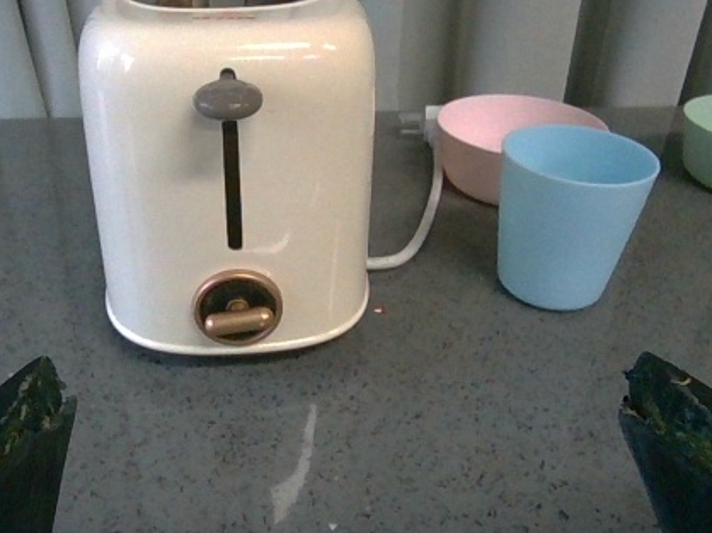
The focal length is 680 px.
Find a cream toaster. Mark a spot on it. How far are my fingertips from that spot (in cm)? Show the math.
Where the fingertips would meet: pixel (330, 366), depth ≈ 10.2 cm
Cream toaster: pixel (227, 109), depth ≈ 22.9 cm
Ahead = object depth - fingertip depth = 22.9 - 10.2 = 12.7 cm
Right of the fingertips ≈ -2.3 cm
Down from the fingertips ≈ -5.9 cm
Total distance = √(ahead² + right² + down²) = √(12.7² + (-2.3)² + (-5.9)²) = 14.2 cm
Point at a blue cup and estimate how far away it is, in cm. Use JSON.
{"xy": [549, 247], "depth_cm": 34.2}
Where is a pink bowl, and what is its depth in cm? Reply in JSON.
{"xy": [472, 123], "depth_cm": 52.2}
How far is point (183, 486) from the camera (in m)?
0.266
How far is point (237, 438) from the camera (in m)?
0.287
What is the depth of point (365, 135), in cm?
28.0
